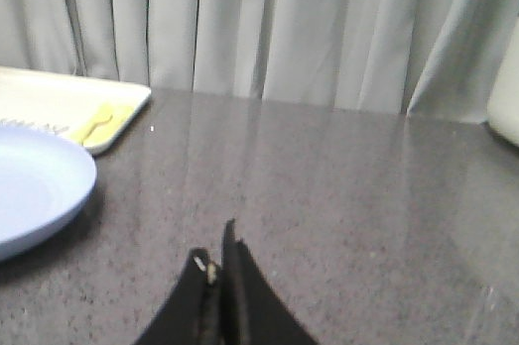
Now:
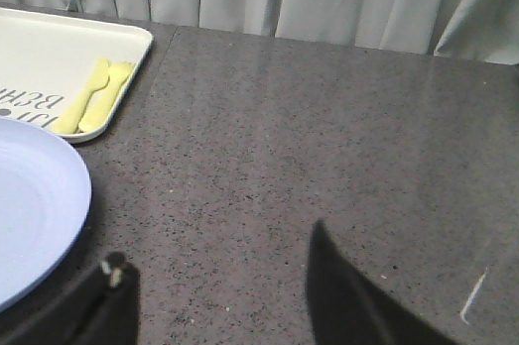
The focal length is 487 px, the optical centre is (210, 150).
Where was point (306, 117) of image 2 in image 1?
[293, 149]
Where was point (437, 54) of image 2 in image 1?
[410, 113]
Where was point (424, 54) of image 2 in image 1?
[398, 113]
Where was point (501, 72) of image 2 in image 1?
[470, 129]
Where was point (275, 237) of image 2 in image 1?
[269, 223]
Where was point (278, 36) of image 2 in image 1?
[265, 98]
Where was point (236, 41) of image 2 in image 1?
[227, 100]
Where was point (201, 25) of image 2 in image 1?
[195, 88]
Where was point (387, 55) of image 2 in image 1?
[364, 114]
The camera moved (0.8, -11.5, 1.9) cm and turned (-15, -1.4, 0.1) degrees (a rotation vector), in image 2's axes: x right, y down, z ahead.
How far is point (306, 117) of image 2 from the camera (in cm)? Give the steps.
Same point in image 1: (293, 149)
Lens distortion: small
With the camera's turn undone = (293, 149) rotated by (15, 1.4, -0.1) degrees = (308, 18)
Shift in y = 18 − 117 = -99 px
Pixels from centre = 18 − 150 = -132 px
Depth = (focal length × move down − pixels from centre × move ahead) / shift = (487 × (-11.5) − (-132) × 1.9) / (-99) = (-5600.5 − (-250.8)) / (-99) = -5349.7 / (-99) = 54.0 cm
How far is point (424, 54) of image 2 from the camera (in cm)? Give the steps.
Same point in image 1: (398, 113)
Lens distortion: small
With the camera's turn undone = (398, 113) rotated by (15, 1.4, -0.1) degrees = (423, -22)
Shift in y = -22 − 54 = -76 px
Pixels from centre = -22 − 150 = -172 px
Depth = (focal length × move down − pixels from centre × move ahead) / shift = (487 × (-11.5) − (-172) × 1.9) / (-76) = (-5600.5 − (-326.8)) / (-76) = -5273.7 / (-76) = 69.4 cm
